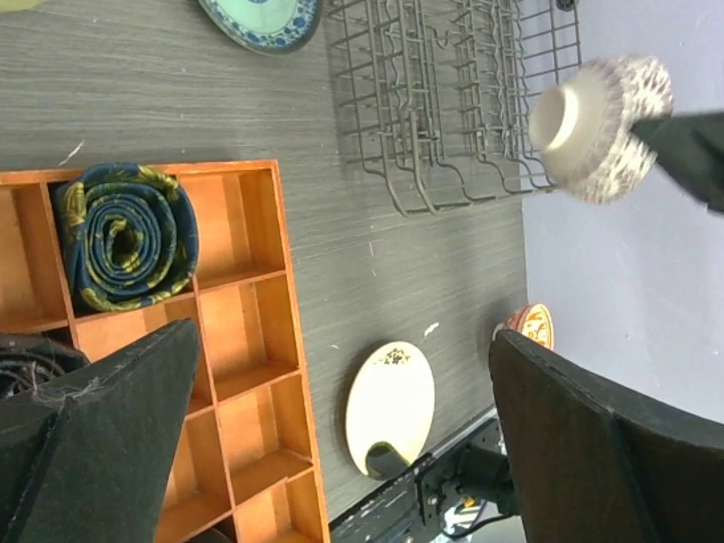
**Check the photo: how much farther is point x=352, y=414 than point x=700, y=167 in meters? Round it. Tell me briefly.**
About 0.19 metres.

**With point x=278, y=189 as zero, what's the depth of point x=372, y=199 in meters? Round it. Tell me briefly.**
Estimated 0.16 metres.

**Measure the straight-line distance from point x=278, y=189 to point x=96, y=357. Measure in meters. Round it. Tell me briefly.**
Around 0.18 metres.

**Find which of point x=610, y=288 and point x=110, y=193 lies farther from the camera. Answer in a sentence.**
My answer is point x=610, y=288.

**What's the camera's distance to point x=96, y=357 in meters? Round it. Tell me briefly.**
Estimated at 0.35 metres.

